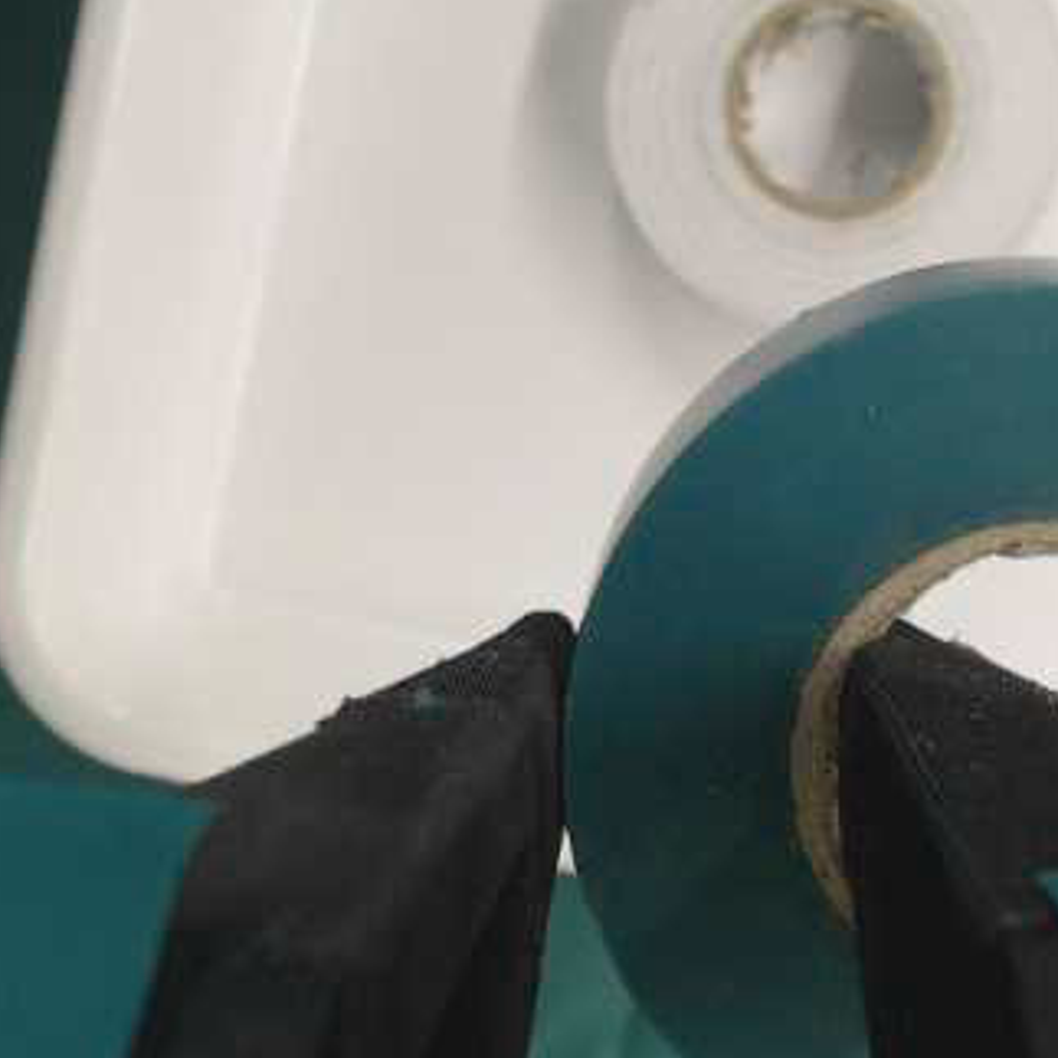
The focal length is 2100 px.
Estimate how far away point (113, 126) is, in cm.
33.4
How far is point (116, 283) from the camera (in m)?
0.35
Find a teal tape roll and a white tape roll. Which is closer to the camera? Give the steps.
Teal tape roll: at (944, 404), depth ≈ 14.0 cm
White tape roll: at (833, 90), depth ≈ 35.7 cm
Compare the depths: 14.0 < 35.7
Closer: teal tape roll
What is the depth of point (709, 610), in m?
0.15
